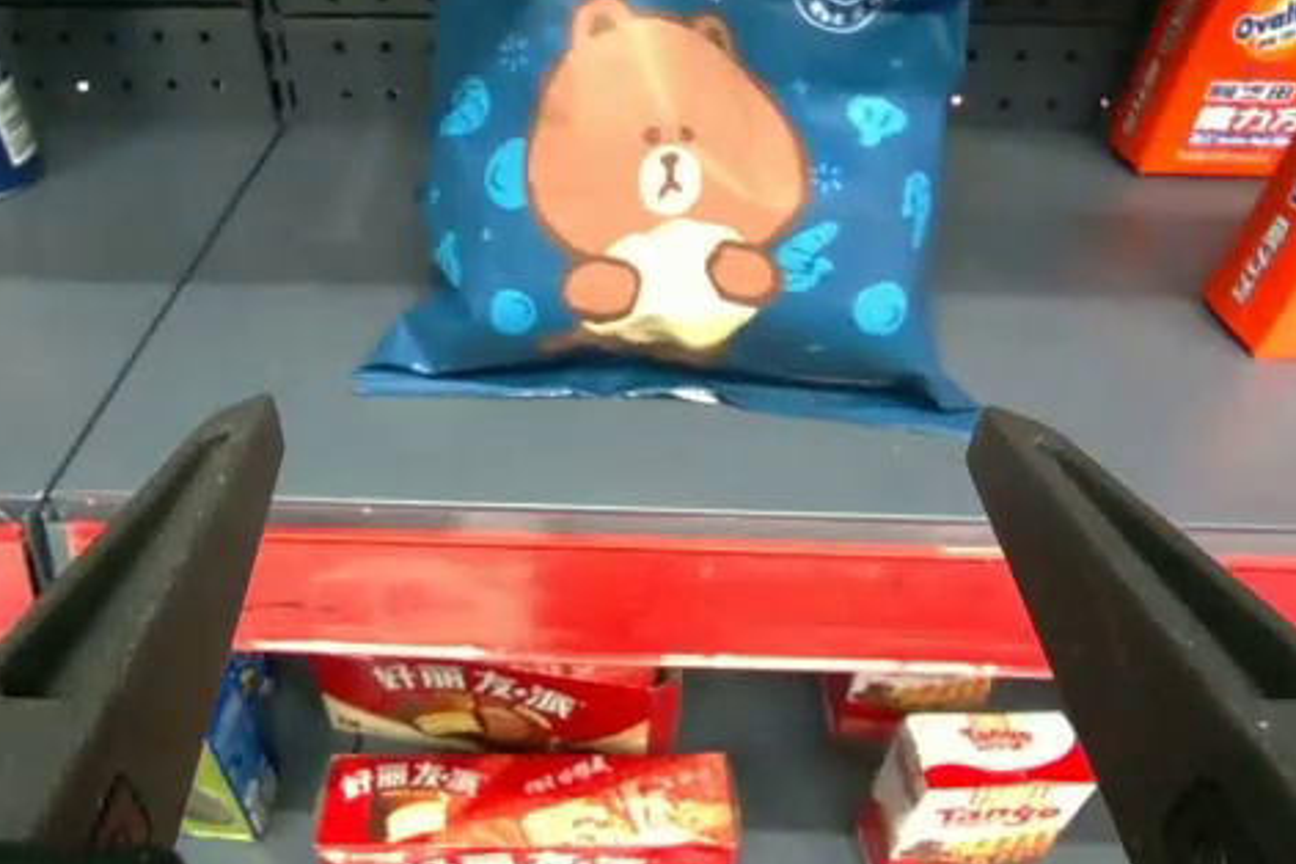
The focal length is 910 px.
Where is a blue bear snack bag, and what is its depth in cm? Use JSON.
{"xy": [692, 103], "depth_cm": 23.2}
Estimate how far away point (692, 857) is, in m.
0.469
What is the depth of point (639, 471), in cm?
26.0
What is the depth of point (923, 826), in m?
0.487
